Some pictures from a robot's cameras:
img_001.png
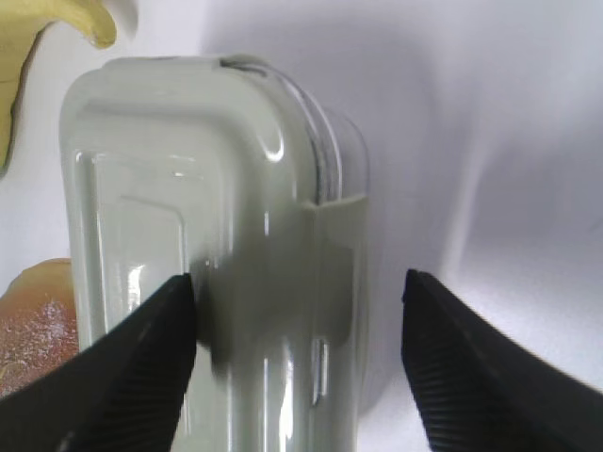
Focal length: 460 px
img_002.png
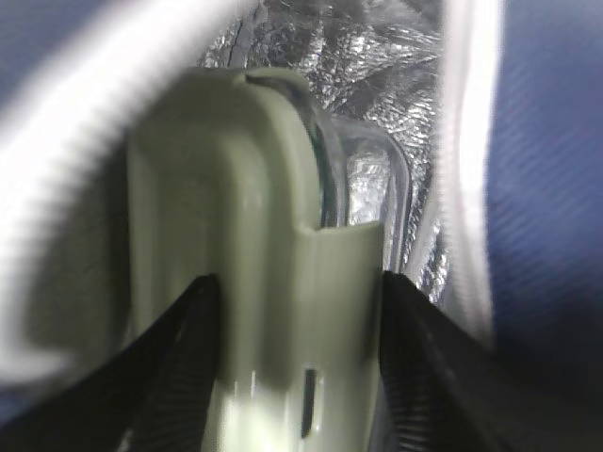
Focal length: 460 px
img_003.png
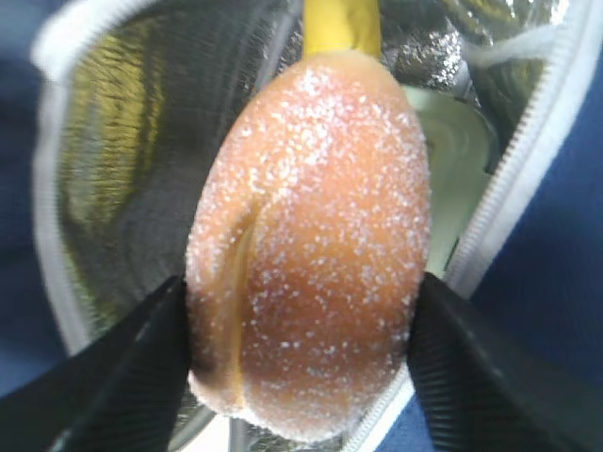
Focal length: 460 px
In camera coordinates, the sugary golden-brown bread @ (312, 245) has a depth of 9.5 cm.
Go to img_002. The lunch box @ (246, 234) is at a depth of 10.1 cm.
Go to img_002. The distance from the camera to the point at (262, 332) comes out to 10.5 cm.
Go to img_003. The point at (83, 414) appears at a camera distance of 6.4 cm.
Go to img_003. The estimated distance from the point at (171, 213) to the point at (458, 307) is 21.9 cm.
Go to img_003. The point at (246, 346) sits 10.0 cm from the camera.
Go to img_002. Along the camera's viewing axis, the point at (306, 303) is 9.5 cm out.
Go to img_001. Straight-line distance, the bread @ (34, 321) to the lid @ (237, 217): 15.6 cm.
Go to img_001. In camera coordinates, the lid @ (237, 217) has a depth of 10.5 cm.
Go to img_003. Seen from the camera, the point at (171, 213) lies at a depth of 28.5 cm.
